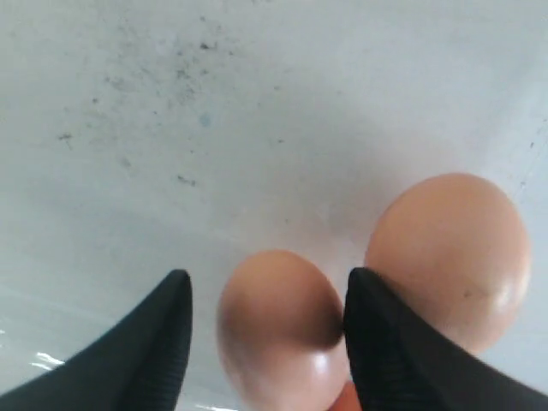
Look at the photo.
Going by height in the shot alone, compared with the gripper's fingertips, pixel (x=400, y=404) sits lower.
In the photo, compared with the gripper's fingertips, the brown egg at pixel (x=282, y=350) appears lower.
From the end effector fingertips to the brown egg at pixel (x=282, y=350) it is 1.5cm.
